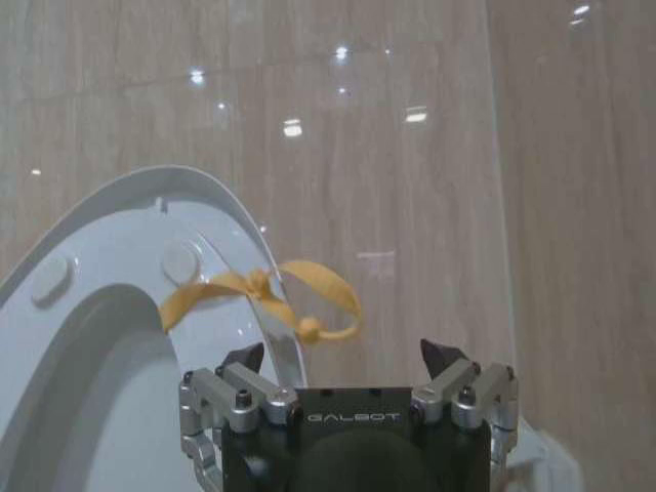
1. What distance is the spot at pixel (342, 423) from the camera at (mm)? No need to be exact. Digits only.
121
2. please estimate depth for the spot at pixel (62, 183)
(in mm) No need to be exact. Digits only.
718
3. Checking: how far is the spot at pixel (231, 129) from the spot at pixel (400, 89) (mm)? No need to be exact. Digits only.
353
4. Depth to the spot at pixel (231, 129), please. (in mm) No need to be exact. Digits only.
696
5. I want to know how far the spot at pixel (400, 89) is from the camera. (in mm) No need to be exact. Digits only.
669
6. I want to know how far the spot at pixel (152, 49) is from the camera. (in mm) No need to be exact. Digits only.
728
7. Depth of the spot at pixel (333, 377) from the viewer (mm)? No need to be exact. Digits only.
635
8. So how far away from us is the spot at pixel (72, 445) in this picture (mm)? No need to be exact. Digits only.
373
